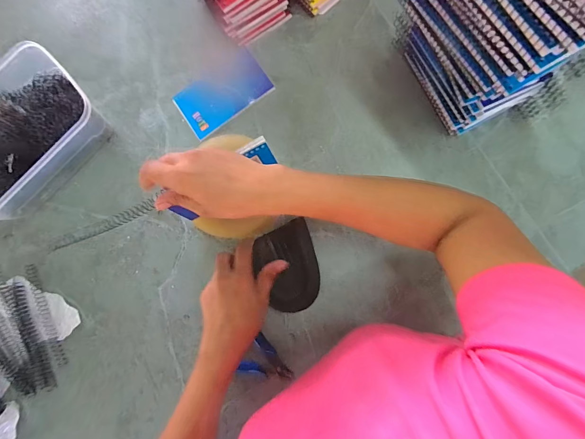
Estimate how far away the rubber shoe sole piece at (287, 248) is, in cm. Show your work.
Edge pixels: (296, 217), (295, 312)
Real span ≈ 12.6 cm
Span in the image = √((296 - 295)² + (312 - 217)²) = 95 px
Focal length ≈ 330 px
Depth = focal length · real span / span in the image = 330 · 12.6 / 95 = 43.8 cm
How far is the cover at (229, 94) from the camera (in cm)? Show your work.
Edge pixels: (185, 120), (260, 66)
Real span ≈ 13.3 cm
Span in the image = √((260 - 185)² + (120 - 66)²) = 92 px
Depth = focal length · real span / span in the image = 330 · 13.3 / 92 = 47.7 cm
